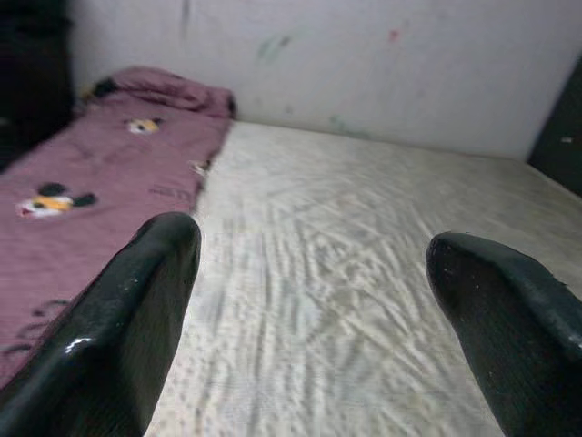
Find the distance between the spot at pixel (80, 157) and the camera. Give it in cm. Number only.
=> 92.4
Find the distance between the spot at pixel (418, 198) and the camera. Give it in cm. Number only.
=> 107.6
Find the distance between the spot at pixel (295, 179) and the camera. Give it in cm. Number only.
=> 104.8
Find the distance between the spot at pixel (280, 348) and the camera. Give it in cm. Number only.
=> 54.6
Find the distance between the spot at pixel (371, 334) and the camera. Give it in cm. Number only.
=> 59.7
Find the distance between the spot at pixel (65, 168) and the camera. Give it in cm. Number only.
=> 87.4
